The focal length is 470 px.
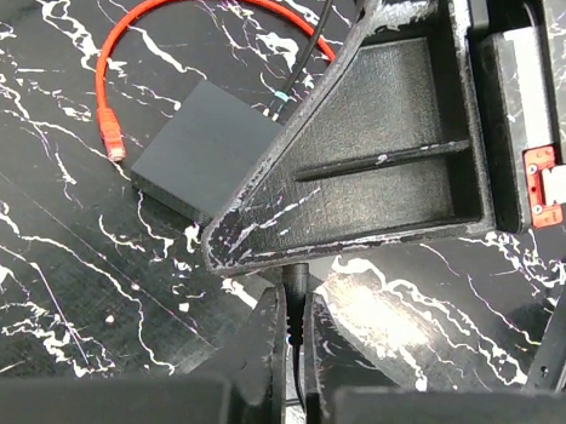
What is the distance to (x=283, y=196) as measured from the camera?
0.438 ft

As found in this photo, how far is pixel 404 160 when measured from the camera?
0.424 feet

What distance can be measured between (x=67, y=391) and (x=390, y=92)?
116mm

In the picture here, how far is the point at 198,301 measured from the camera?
33.4 cm

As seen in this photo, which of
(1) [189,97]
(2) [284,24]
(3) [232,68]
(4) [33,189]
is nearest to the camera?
(4) [33,189]

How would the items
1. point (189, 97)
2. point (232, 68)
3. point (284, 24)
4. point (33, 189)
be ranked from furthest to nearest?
point (284, 24)
point (232, 68)
point (189, 97)
point (33, 189)

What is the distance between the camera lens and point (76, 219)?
0.335 m

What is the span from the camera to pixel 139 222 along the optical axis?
34.6 centimetres

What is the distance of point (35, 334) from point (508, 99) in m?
0.300

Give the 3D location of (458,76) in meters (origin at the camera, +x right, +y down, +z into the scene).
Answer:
(0.045, -0.034, 0.120)

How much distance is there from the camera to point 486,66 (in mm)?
115

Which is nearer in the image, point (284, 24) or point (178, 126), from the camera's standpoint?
point (178, 126)

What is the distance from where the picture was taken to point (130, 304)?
32.1cm

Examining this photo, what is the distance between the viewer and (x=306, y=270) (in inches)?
5.61

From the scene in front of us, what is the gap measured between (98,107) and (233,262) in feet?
0.922

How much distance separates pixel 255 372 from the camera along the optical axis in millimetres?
81

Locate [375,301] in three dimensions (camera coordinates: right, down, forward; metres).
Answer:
(0.073, 0.071, 0.369)

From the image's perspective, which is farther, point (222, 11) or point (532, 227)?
point (222, 11)

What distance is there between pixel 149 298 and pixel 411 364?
0.202 m

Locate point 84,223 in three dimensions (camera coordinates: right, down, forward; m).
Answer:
(-0.138, 0.008, 0.335)

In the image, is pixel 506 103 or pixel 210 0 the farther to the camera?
pixel 210 0

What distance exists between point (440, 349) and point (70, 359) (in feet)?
0.886

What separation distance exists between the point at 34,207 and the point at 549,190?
0.322 metres
